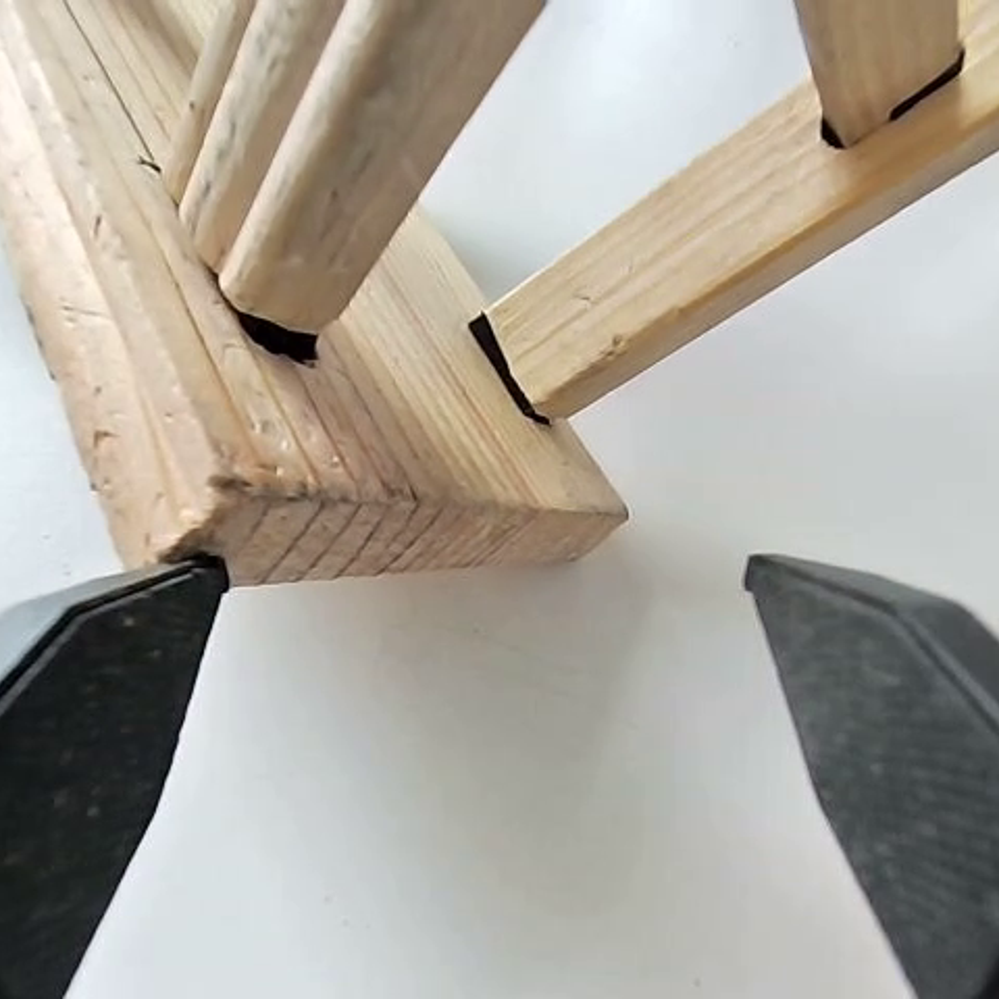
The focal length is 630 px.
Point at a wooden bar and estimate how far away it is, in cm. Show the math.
Position in the image: (773, 198)
Edge pixels: (791, 96), (871, 225)
Span in pixels = sqrt((871 - 791)^2 + (225 - 96)^2) = 152 px
True span: about 3.2 cm
Distance = focal length * true span / span in pixels = 630 * 3.2 / 152 = 13.3 cm
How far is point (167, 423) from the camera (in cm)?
8.2
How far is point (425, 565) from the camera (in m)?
0.136
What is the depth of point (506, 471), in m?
0.139
